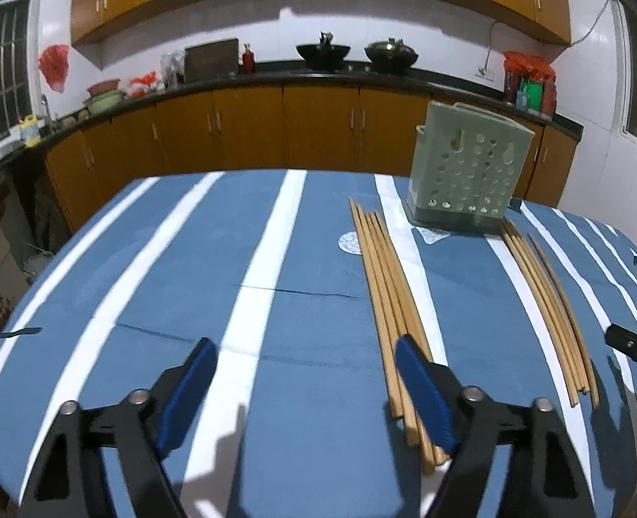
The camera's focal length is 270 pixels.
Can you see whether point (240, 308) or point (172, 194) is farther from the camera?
point (172, 194)
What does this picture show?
It shows a kitchen with wooden cabinets, where two black and blue gripper jaws reach over a blue and white striped table holding wooden sticks and a grey-green plastic basket.
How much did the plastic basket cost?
Can't tell from a photo.
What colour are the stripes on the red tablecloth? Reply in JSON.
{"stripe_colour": "white", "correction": "The tablecloth is blue, not red."}
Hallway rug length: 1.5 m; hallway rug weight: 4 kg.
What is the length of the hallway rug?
The hallway rug is 1.5 m long.
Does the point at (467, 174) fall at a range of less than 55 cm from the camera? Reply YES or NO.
YES
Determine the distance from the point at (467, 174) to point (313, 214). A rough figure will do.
18 cm
